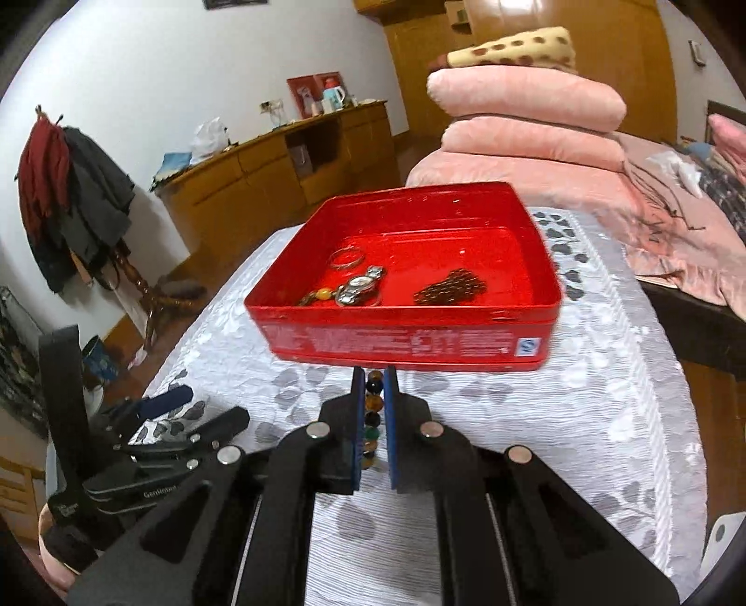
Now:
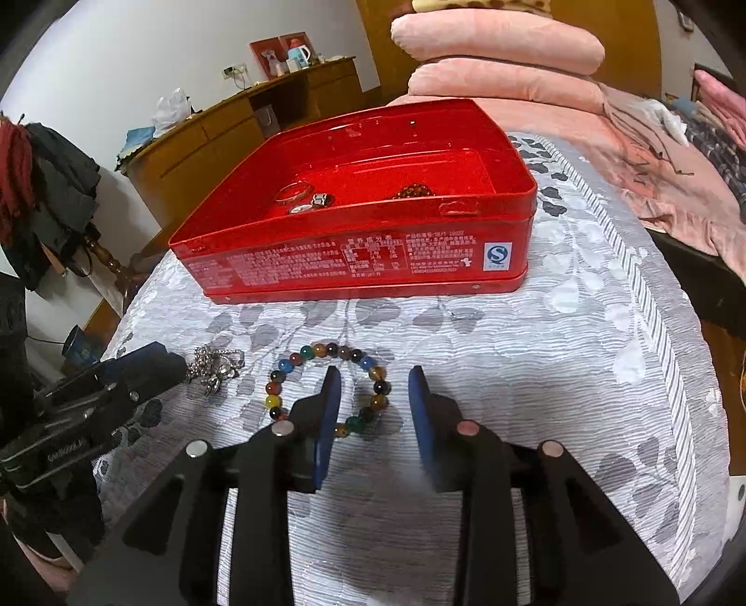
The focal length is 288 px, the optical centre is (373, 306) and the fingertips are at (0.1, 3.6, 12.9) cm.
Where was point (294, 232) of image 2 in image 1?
[372, 320]
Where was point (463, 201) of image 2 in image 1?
[508, 310]
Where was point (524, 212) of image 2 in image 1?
[551, 317]
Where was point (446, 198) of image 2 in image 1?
[495, 308]
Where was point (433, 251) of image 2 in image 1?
[480, 342]
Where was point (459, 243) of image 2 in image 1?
[500, 337]
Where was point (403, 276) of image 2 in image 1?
[454, 358]
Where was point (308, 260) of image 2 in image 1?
[380, 340]
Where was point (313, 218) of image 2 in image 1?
[390, 312]
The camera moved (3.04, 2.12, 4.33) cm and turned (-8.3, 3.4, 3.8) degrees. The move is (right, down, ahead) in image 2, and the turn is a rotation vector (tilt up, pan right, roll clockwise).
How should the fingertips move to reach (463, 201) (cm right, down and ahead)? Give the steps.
Match in image 1: (508, 310)
Lens distortion: too large to triangulate
Depth by eye ~ 11.8 cm
Right of the camera ~ 4.0 cm
Down from the camera ~ -4.7 cm
Offset = (right, down, depth) - fingertips = (4.0, -4.7, 11.8) - (0.1, 3.6, 12.9) = (3.9, -8.3, -1.1) cm
Between the fingers? no
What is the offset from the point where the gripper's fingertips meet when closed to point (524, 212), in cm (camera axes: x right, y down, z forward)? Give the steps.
Match in image 1: (551, 317)
Lens distortion: too large to triangulate
Depth by eye ~ 11.6 cm
Right of the camera ~ 7.0 cm
Down from the camera ~ -4.4 cm
Offset = (right, down, depth) - fingertips = (7.0, -4.4, 11.6) - (0.1, 3.6, 12.9) = (6.9, -8.0, -1.3) cm
Between the fingers? no
